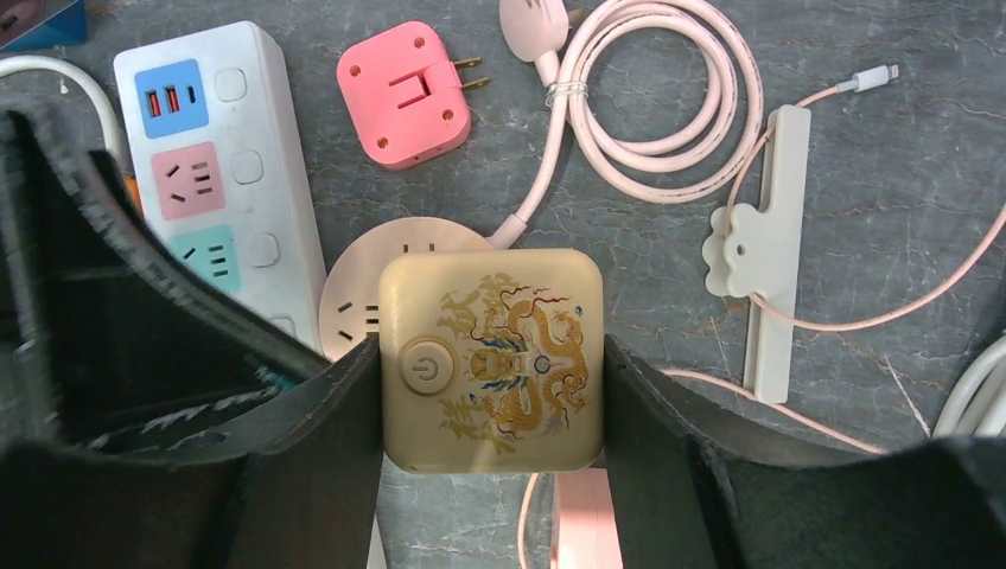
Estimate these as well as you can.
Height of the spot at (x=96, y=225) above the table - 16 centimeters
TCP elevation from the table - 12 centimeters
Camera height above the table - 27 centimeters
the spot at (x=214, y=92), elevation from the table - 3 centimeters
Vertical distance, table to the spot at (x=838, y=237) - 0 centimeters
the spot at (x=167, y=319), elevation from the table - 15 centimeters
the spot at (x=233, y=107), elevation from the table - 3 centimeters
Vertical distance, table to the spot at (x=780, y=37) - 0 centimeters
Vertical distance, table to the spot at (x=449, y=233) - 3 centimeters
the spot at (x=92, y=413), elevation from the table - 16 centimeters
